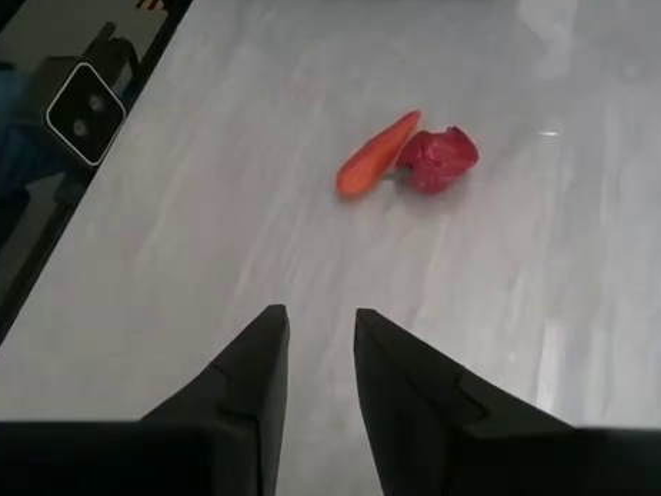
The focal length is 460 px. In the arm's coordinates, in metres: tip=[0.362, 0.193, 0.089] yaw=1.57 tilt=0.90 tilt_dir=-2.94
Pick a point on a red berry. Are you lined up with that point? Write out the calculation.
Red berry: pixel (437, 156)
Going straight down, the gripper lands at: (365, 395)
Offset right in the image ~ 0.041 m
Offset up in the image ~ 0.092 m
Image right, in the arm's axes = (cos(yaw), sin(yaw)) = (cos(1.57), sin(1.57)) = (0.001, 1.000)
Image up, in the arm's axes = (-sin(yaw), cos(yaw)) = (-1.000, 0.001)
Move = offset right * image right + offset up * image up = 0.041 * (0.001, 1.000) + 0.092 * (-1.000, 0.001) = (-0.092, 0.041) m
Goal = tip + move = (0.362, 0.193) + (-0.092, 0.041) = (0.270, 0.234) m
Length of the move = sqrt((-0.092)**2 + 0.041**2) = 0.101 m
Lined up (within 0.02 m)? 0.101 >= 0.02, so no
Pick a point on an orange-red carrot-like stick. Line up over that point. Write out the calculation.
Orange-red carrot-like stick: pixel (377, 155)
Going straight down, the gripper lands at: (365, 395)
Offset right in the image ~ 0.016 m
Offset up in the image ~ 0.105 m
Image right, in the arm's axes = (cos(yaw), sin(yaw)) = (cos(1.57), sin(1.57)) = (0.001, 1.000)
Image up, in the arm's axes = (-sin(yaw), cos(yaw)) = (-1.000, 0.001)
Move = offset right * image right + offset up * image up = 0.016 * (0.001, 1.000) + 0.105 * (-1.000, 0.001) = (-0.105, 0.016) m
Goal = tip + move = (0.362, 0.193) + (-0.105, 0.016) = (0.257, 0.209) m
Length of the move = sqrt((-0.105)**2 + 0.016**2) = 0.106 m
Already lined up (within 0.02 m)? 0.106 >= 0.02, so no
